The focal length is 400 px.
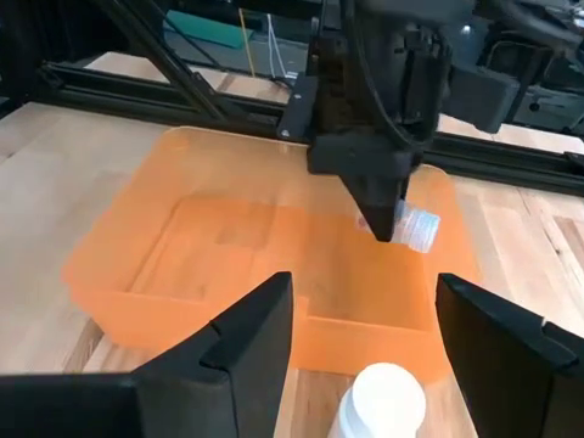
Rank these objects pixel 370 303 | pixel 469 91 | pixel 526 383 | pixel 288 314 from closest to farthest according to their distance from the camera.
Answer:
pixel 526 383 → pixel 288 314 → pixel 469 91 → pixel 370 303

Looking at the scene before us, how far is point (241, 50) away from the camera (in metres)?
3.247

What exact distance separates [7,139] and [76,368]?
0.292 metres

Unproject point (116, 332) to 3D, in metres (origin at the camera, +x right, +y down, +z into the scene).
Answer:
(-0.109, 0.071, 0.257)

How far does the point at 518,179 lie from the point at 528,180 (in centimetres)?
1.2

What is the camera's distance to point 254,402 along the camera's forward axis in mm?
71

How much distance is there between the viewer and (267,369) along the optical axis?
0.078 meters

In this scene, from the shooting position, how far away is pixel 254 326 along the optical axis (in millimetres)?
74

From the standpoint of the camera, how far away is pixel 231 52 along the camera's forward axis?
10.565 feet

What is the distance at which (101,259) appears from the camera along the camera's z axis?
26.6cm

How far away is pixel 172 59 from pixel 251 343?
0.437 meters

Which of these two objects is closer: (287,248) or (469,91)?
(469,91)

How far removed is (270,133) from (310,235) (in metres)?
0.153

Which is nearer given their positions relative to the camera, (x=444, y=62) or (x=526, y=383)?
(x=526, y=383)

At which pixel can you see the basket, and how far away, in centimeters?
(217, 263), 33.0 centimeters

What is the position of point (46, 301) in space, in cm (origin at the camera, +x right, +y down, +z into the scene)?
(-16.9, 5.7, 29.0)

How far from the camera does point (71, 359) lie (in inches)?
10.22

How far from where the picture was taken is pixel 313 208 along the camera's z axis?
15.45 inches
